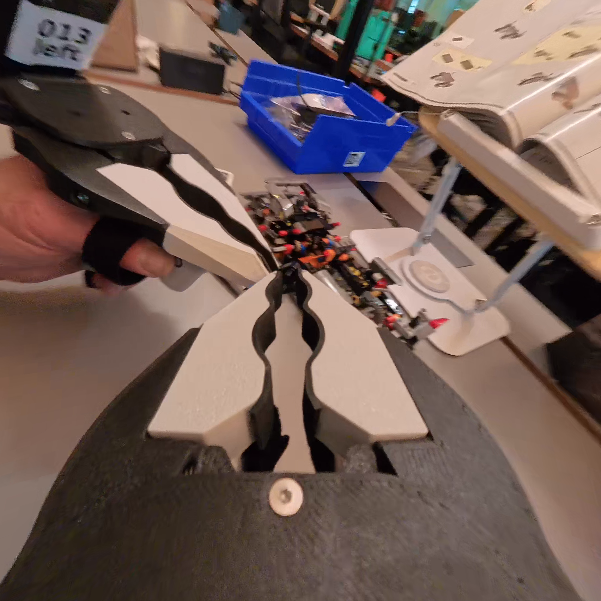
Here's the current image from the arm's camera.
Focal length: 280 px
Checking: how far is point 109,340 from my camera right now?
Approx. 22.0 centimetres

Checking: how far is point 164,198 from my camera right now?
Approx. 13.9 centimetres

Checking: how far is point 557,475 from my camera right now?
Approx. 28.3 centimetres

